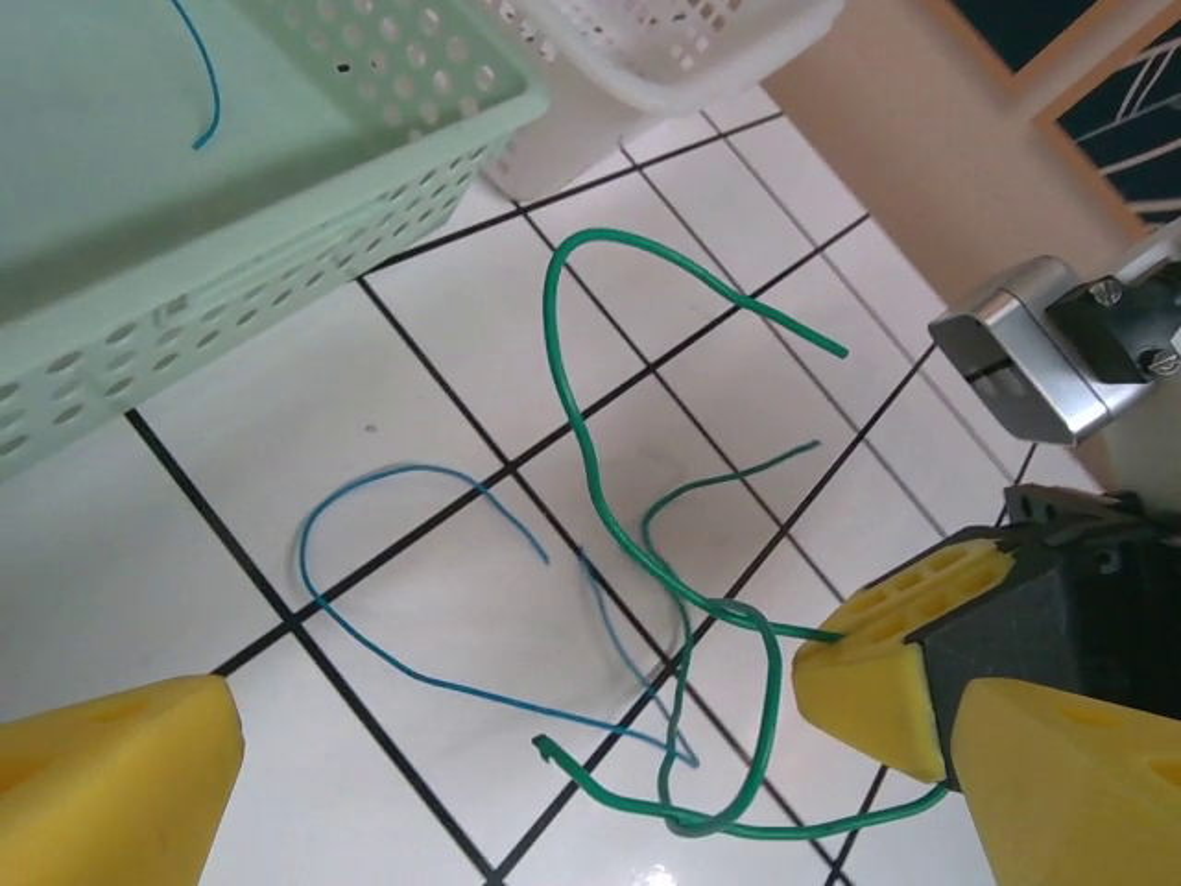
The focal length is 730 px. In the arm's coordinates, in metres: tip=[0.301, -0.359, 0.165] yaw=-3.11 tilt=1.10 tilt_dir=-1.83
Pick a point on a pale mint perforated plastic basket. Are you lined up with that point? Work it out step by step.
Pale mint perforated plastic basket: at (334, 109)
Going straight down, the gripper lands at: (329, 817)
Offset right in the image ~ -0.055 m
Offset up in the image ~ 0.275 m
Image right, in the arm's axes = (cos(yaw), sin(yaw)) = (cos(-3.11), sin(-3.11)) = (-1.000, -0.032)
Image up, in the arm's axes = (-sin(yaw), cos(yaw)) = (0.032, -1.000)
Move = offset right * image right + offset up * image up = -0.055 * (-1.000, -0.032) + 0.275 * (0.032, -1.000) = (0.064, -0.273) m
Target = tip + move = (0.301, -0.359) + (0.064, -0.273) = (0.365, -0.632) m
Distance to move = sqrt(0.064**2 + (-0.273)**2) = 0.280 m
Lined up (within 0.02 m)? 0.280 >= 0.02, so no
